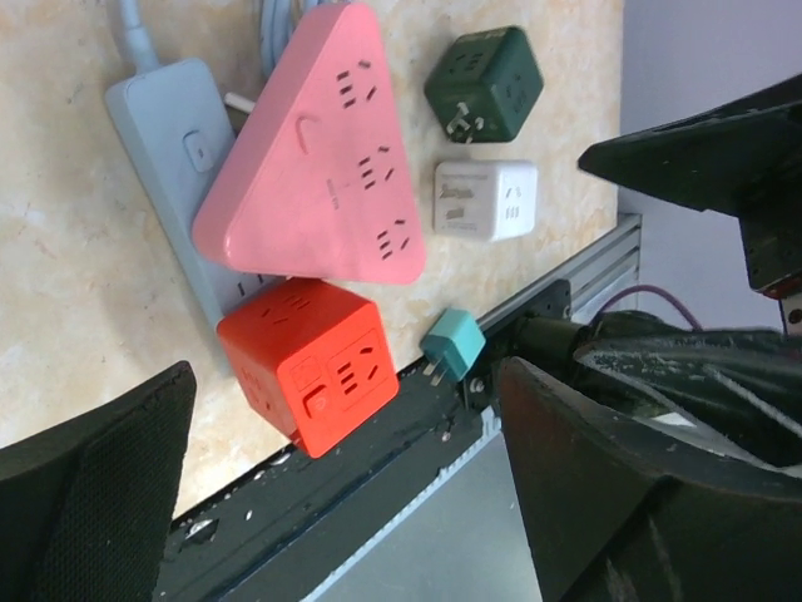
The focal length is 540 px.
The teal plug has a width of 6 centimetres.
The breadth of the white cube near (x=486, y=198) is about 8 centimetres.
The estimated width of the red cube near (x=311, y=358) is 8 centimetres.
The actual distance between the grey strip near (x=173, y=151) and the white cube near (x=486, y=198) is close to 22 centimetres.
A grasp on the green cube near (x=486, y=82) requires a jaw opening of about 8 centimetres.
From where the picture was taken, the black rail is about 38 centimetres away.
